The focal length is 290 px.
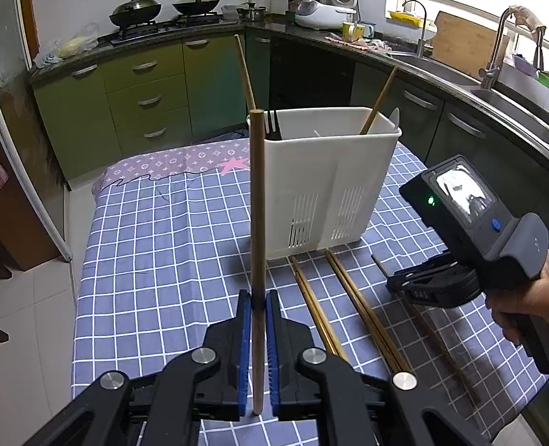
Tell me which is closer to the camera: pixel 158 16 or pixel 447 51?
pixel 447 51

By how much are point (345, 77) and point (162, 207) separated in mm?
989

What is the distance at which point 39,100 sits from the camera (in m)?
1.07

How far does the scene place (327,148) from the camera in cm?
24.2

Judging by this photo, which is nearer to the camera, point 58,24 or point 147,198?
point 147,198

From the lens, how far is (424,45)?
3.570 ft

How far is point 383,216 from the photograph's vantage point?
40.8 centimetres

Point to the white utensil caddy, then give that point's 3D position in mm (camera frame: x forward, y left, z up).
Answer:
[325,184], at (275, -49, 37)

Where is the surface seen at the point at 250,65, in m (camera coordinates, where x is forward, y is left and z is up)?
(1.626, 0.139, 0.982)

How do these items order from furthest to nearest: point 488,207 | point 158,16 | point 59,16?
point 158,16, point 59,16, point 488,207

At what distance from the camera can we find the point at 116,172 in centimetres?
46.6

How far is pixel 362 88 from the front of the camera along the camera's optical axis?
1015mm

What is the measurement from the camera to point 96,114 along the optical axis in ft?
4.38

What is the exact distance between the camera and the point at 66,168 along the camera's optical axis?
1.42 metres

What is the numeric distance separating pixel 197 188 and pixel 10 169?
1.00 metres

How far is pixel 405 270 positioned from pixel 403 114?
80.9 centimetres

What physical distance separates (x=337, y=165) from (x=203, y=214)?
20.9 cm

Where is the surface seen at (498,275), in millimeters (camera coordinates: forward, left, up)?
(153, -154, -35)
